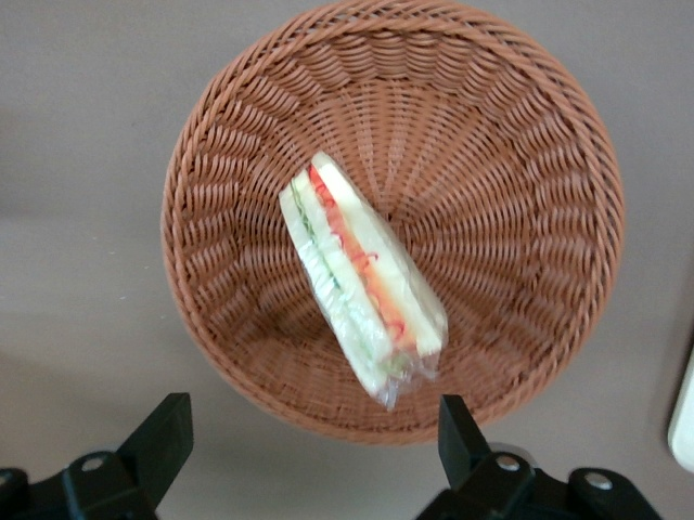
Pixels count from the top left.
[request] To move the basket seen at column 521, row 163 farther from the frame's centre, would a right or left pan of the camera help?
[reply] Left.
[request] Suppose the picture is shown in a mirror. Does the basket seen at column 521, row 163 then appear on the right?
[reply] No.
